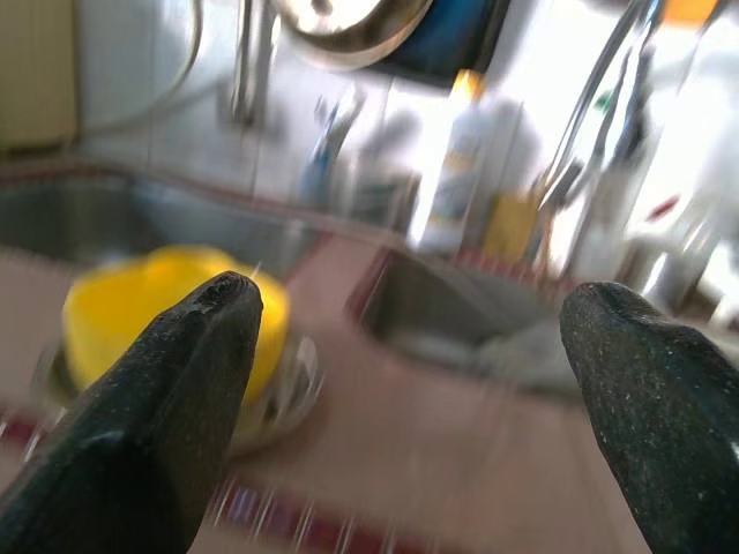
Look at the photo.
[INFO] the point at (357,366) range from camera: 13 inches
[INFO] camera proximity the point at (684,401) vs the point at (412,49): The point at (684,401)
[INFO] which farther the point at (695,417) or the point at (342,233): The point at (342,233)
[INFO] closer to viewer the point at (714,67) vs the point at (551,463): The point at (551,463)
